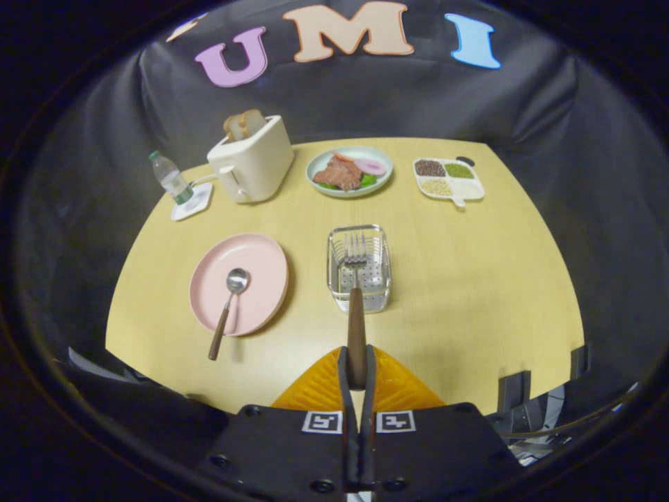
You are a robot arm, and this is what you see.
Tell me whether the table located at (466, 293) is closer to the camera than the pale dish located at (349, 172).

yep

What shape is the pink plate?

Round

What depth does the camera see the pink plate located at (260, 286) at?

14.8 inches

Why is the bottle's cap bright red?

The bottle's cap isn't red; it is green.

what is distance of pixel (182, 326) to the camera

13.8 inches

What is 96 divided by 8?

12

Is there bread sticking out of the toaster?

Yes, there is.

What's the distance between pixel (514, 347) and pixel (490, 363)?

2.1 inches

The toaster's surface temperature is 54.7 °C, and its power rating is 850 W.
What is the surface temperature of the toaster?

The toaster's surface temperature is 54.7 °C.

